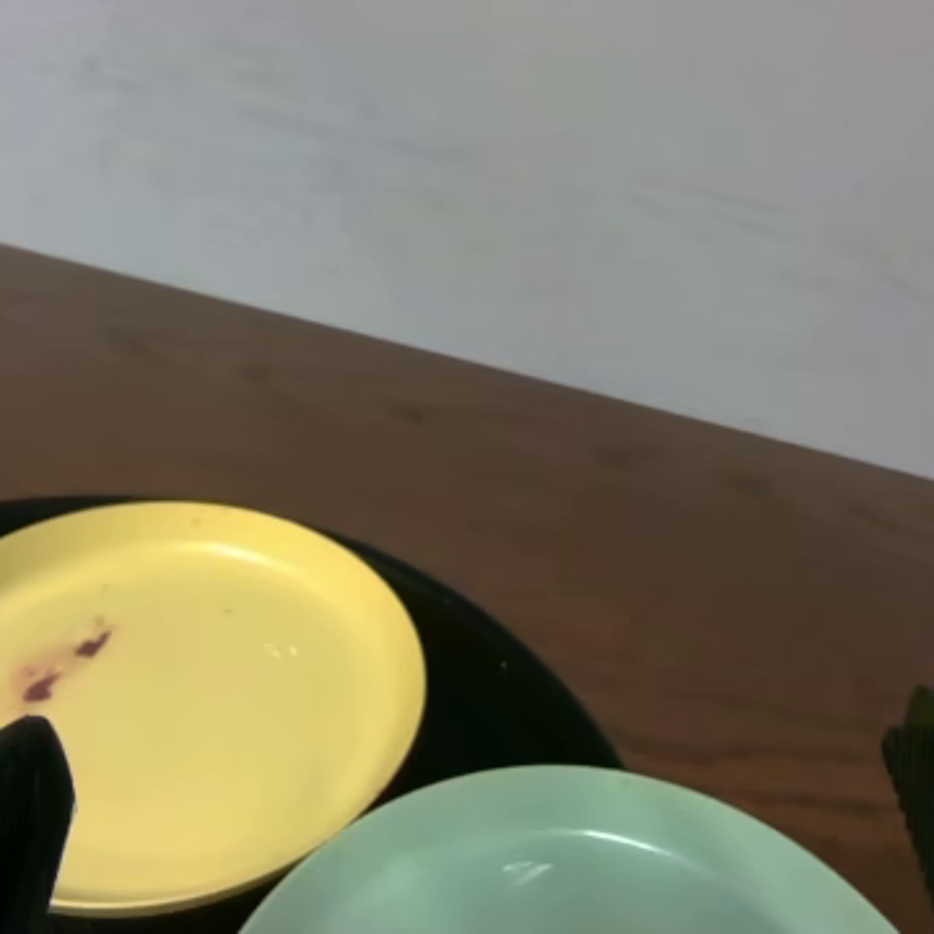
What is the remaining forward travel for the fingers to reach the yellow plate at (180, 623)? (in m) 0.209 meters.
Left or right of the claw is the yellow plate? Left.
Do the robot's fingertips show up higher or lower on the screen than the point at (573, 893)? Higher.
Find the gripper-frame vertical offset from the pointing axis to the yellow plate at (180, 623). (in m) 0.128 meters down.
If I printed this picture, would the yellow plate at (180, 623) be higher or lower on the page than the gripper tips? Higher.
